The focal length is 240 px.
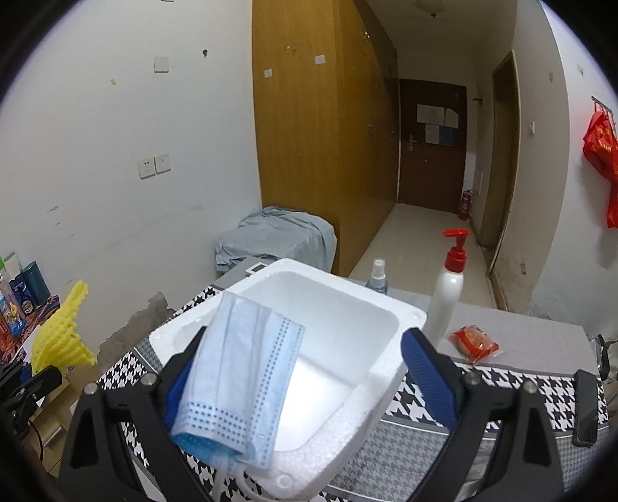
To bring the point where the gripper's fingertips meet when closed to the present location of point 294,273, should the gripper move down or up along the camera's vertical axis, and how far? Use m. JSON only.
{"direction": "up", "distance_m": 0.025}

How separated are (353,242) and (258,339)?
5.661 ft

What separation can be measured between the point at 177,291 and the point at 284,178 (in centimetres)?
95.7

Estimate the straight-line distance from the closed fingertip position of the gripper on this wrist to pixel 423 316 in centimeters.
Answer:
10.8

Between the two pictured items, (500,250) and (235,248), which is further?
(500,250)

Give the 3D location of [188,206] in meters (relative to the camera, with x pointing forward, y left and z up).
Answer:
(1.103, 0.636, 0.294)

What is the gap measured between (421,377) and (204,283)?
1.413 m

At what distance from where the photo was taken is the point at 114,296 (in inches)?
31.58

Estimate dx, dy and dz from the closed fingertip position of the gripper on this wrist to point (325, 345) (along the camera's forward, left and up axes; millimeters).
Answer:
(134, -17, -60)

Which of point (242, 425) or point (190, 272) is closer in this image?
point (242, 425)

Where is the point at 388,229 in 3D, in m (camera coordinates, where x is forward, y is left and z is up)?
(2.667, -0.928, 0.396)

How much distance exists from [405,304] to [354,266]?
5.837ft

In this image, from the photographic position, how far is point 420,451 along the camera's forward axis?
190mm

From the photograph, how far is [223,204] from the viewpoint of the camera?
132.2 centimetres

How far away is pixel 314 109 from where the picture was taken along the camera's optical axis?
114.9 cm

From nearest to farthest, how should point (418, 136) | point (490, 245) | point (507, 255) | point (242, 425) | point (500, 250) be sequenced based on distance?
point (242, 425) < point (507, 255) < point (500, 250) < point (490, 245) < point (418, 136)

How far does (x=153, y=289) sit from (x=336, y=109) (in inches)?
53.54

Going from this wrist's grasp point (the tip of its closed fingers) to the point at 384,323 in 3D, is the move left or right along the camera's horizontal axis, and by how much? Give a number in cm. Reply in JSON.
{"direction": "right", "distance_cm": 6.5}

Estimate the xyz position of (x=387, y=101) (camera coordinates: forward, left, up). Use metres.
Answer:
(2.095, -0.873, 1.803)

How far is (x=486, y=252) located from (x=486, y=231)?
261 mm

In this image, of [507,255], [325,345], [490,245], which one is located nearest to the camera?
[325,345]

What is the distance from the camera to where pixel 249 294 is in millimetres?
229

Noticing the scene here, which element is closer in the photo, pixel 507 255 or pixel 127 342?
pixel 127 342

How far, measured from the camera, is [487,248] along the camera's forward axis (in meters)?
2.161

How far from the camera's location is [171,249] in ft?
3.495

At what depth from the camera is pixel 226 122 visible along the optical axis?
115.1cm

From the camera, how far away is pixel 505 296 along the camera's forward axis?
1280mm
